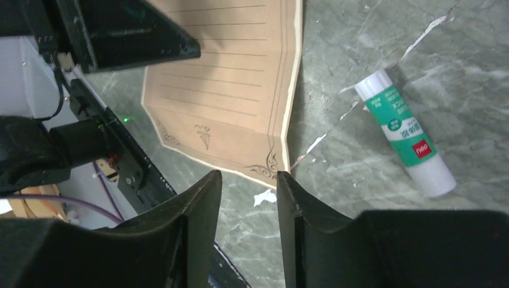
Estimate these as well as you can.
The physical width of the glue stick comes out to 19 millimetres.
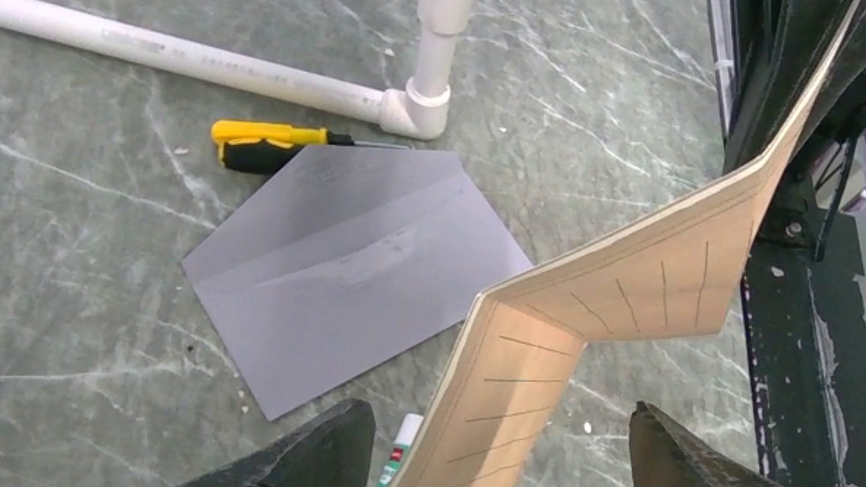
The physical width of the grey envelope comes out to 154 millimetres.
